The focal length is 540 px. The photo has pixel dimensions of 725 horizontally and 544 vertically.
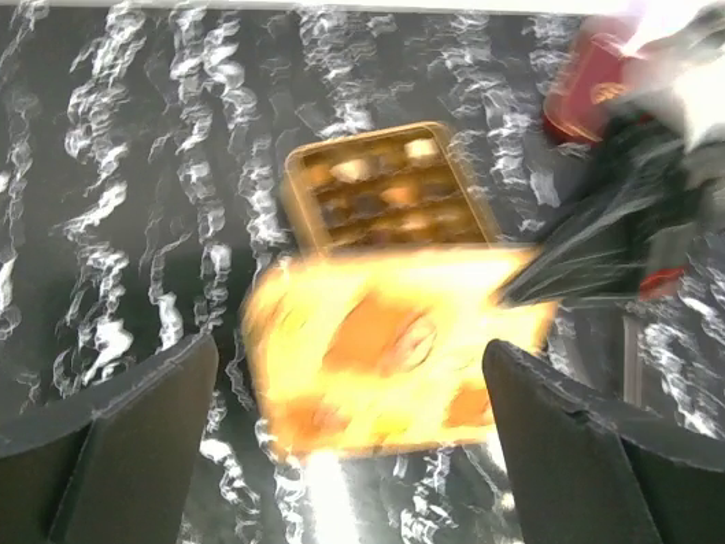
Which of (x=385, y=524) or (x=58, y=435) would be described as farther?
(x=385, y=524)

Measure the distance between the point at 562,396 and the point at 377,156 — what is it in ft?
1.69

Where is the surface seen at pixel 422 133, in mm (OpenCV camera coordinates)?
(67, -154, 601)

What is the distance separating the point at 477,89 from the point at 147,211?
0.45 m

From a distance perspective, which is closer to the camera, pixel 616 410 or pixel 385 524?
pixel 616 410

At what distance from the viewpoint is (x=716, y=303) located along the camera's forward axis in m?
0.69

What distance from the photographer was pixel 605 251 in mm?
302

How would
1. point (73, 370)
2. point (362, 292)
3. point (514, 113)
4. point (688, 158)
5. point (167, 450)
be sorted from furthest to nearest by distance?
1. point (514, 113)
2. point (73, 370)
3. point (362, 292)
4. point (688, 158)
5. point (167, 450)

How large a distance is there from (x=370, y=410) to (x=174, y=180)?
0.34 metres

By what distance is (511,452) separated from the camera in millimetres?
129

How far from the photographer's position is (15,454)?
0.06 meters

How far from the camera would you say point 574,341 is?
0.61 m

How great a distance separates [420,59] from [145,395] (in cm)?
69.0

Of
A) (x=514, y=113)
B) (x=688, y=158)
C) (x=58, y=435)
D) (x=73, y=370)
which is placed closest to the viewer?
(x=58, y=435)

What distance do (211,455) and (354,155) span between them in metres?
0.34

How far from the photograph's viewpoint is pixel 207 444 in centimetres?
48.1

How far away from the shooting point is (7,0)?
1.942 ft

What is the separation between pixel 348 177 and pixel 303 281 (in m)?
0.29

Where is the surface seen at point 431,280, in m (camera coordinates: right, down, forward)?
(0.040, 0.005, 0.314)

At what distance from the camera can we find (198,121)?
0.60m

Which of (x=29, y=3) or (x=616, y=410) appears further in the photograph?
(x=29, y=3)

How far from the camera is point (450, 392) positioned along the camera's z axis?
1.243 feet

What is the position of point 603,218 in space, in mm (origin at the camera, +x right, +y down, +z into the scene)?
(129, -29, 288)
